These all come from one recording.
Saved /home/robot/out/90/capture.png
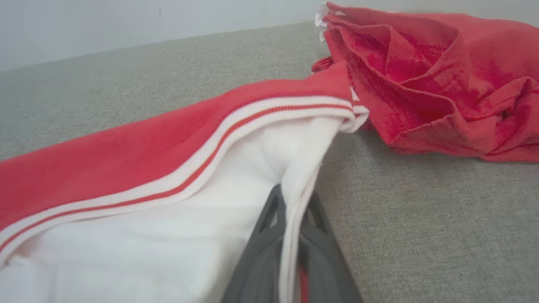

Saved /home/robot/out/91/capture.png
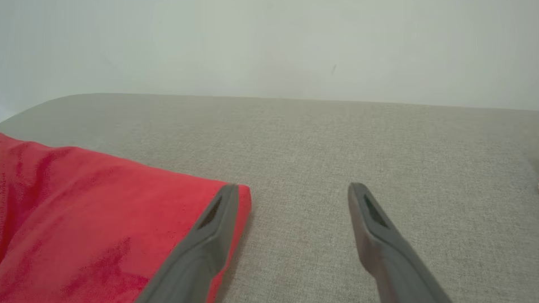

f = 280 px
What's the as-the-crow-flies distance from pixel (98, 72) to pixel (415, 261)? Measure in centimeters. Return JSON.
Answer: {"answer_cm": 84.0}
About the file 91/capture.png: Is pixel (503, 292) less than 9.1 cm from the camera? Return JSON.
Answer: {"answer": false}
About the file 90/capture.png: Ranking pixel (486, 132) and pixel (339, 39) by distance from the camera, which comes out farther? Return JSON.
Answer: {"answer": "pixel (339, 39)"}
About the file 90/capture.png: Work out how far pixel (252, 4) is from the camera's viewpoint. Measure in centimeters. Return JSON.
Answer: {"answer_cm": 45.6}
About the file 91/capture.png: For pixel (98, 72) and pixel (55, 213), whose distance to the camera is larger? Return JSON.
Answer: {"answer": "pixel (98, 72)"}
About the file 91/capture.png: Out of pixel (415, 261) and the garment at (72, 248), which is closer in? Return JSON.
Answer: {"answer": "pixel (415, 261)"}
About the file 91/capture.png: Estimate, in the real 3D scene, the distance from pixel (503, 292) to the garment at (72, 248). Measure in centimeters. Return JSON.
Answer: {"answer_cm": 27.3}
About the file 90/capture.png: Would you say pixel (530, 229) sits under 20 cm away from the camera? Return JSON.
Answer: {"answer": true}
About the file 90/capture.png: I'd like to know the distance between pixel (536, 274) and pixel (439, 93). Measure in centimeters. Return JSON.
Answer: {"answer_cm": 8.5}
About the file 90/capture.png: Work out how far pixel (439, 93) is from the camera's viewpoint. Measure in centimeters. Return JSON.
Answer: {"answer_cm": 11.7}
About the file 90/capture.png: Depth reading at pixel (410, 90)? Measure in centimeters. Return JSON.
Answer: {"answer_cm": 11.8}
